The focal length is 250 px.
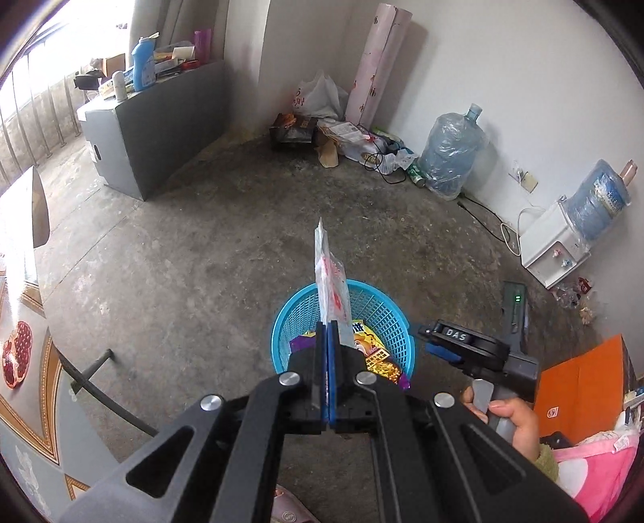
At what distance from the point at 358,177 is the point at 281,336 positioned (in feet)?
2.696

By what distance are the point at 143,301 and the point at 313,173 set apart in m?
0.777

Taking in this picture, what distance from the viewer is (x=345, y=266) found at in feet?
2.444

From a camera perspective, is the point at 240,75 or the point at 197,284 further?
the point at 240,75

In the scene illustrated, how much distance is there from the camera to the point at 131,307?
53.5 cm

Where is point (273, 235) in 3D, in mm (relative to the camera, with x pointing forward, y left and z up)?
(752, 149, 109)

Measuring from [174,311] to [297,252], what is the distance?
39.3 centimetres

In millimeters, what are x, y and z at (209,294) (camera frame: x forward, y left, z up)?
(612, 300, -61)

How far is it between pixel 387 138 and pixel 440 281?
2.711ft

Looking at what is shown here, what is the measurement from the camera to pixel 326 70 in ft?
3.220

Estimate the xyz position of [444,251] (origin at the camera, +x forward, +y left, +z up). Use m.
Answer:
(0.874, -0.474, 0.078)

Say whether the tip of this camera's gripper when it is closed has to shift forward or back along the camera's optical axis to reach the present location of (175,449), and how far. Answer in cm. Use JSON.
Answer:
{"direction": "back", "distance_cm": 8.3}

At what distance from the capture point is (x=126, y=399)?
1.343ft

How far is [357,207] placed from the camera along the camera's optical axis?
0.895 m

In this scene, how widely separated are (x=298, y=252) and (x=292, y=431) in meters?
0.678

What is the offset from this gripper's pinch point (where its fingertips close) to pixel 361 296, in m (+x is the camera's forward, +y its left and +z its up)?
(0.349, -0.078, -0.014)

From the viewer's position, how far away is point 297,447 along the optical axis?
45.8cm

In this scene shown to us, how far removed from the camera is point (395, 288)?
738mm

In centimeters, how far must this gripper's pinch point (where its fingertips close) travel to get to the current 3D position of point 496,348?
16.7

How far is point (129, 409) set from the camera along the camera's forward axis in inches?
15.70

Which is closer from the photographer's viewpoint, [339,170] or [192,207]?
[192,207]

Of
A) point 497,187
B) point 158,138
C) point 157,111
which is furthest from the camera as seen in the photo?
point 497,187

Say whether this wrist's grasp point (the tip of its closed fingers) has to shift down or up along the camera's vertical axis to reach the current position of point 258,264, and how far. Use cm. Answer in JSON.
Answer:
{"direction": "up", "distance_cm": 5.4}

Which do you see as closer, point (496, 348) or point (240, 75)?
point (496, 348)

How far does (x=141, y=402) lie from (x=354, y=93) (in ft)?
4.809

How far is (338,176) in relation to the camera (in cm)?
97.8

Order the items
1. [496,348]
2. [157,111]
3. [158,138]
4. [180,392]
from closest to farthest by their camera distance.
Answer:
[496,348] < [180,392] < [157,111] < [158,138]
